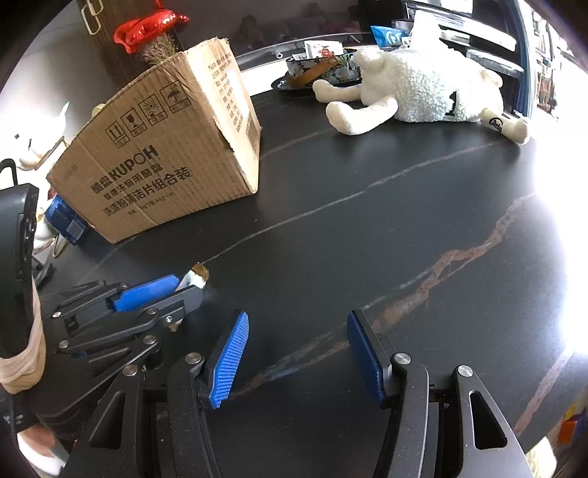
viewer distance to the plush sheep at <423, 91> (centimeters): 18.9
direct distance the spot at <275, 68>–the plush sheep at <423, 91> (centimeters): 118.0
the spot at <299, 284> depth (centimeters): 15.6
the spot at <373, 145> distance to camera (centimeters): 22.2
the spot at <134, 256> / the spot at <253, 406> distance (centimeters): 21.7
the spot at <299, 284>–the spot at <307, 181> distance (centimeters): 10.7
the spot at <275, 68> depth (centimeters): 96.0
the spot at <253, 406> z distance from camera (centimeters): 11.6
